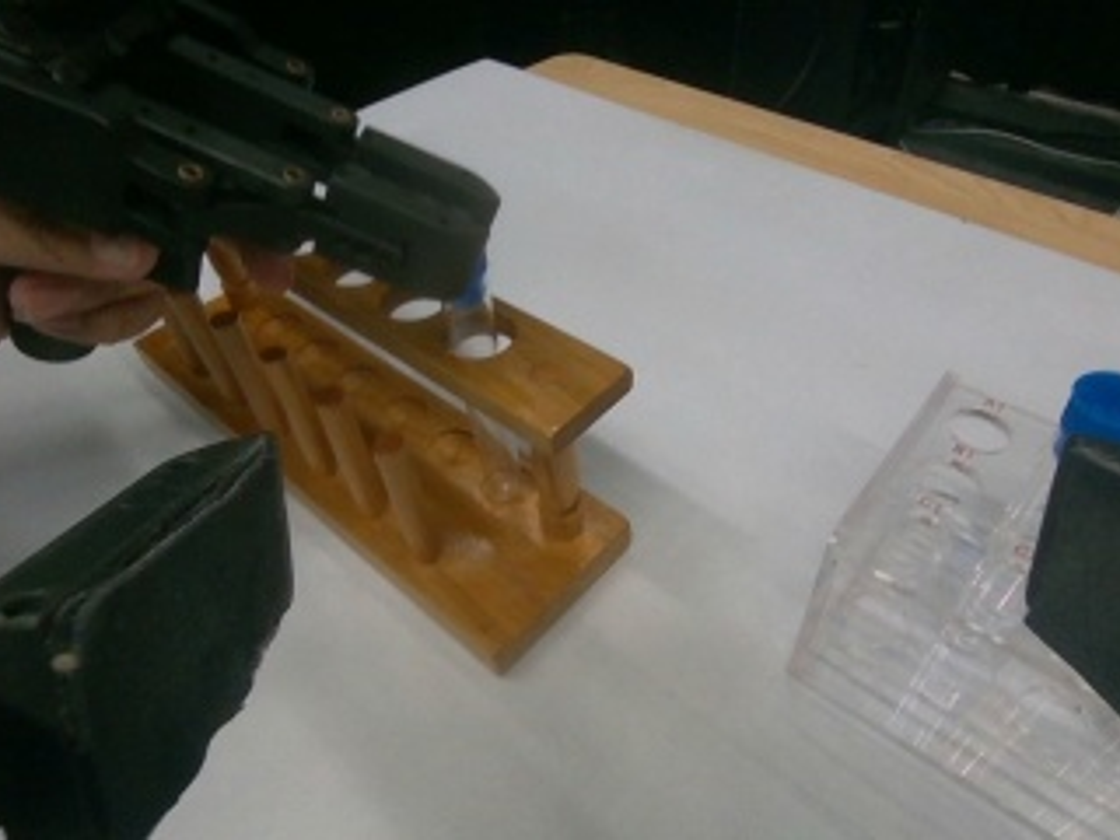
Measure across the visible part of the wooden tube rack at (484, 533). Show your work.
True size ≈ 14.3 cm
Edge pixels: (297, 287), (610, 562)
Size in pixels = √((610 − 297)² + (562 − 287)²) = 417 px
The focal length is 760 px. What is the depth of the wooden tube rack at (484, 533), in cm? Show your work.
Depth = focal length × true size ÷ size in pixels = 760 × 14.3 ÷ 417 = 26.1 cm
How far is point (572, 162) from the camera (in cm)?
49.0
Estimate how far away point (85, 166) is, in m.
0.159
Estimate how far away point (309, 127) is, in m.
0.203
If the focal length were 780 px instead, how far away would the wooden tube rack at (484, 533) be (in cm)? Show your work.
Depth = focal length × true size ÷ size in pixels = 780 × 14.3 ÷ 417 = 26.7 cm
